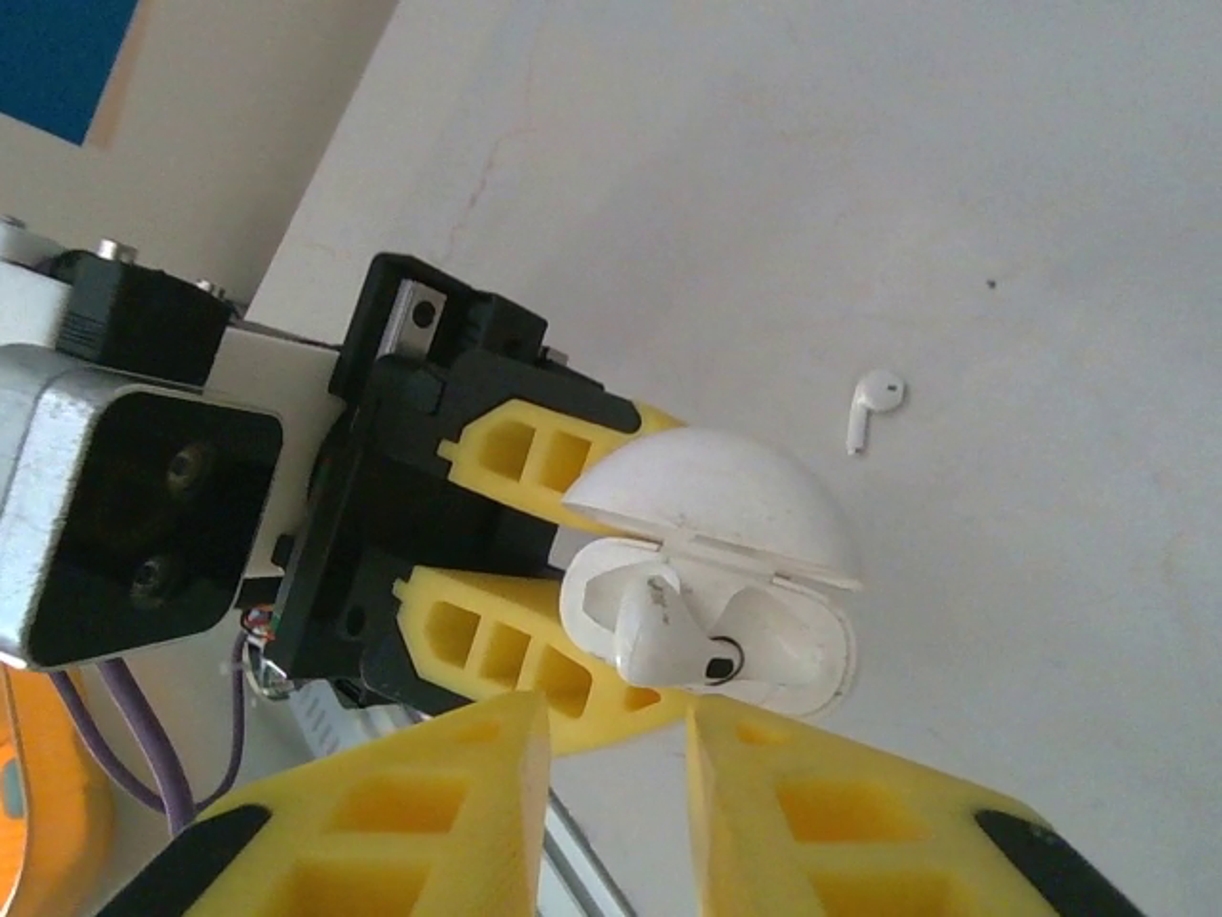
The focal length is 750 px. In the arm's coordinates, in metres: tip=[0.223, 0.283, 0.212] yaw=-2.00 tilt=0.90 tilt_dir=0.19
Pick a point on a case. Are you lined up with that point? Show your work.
Case: at (818, 660)
Going straight down, the gripper lands at: (967, 667)
Gap right in the picture ~ 0.014 m, ignoring height (the point only appears left of the landing spot because of the viewpoint)
Gap up in the picture ~ 0.008 m
Picture right, in the arm's axes = (cos(yaw), sin(yaw)) = (cos(-2.00), sin(-2.00)) = (-0.416, -0.909)
Picture up, in the arm's axes = (-sin(yaw), cos(yaw)) = (0.909, -0.416)
Move = gap right * picture right + gap up * picture up = 0.014 * (-0.416, -0.909) + 0.008 * (0.909, -0.416) = (0.001, -0.016) m
New position = tip + move = (0.223, 0.283) + (0.001, -0.016) = (0.224, 0.267) m
Length of the move = sqrt(0.001**2 + (-0.016)**2) = 0.016 m
Lined up (within 0.02 m)? 0.016 < 0.02, so yes
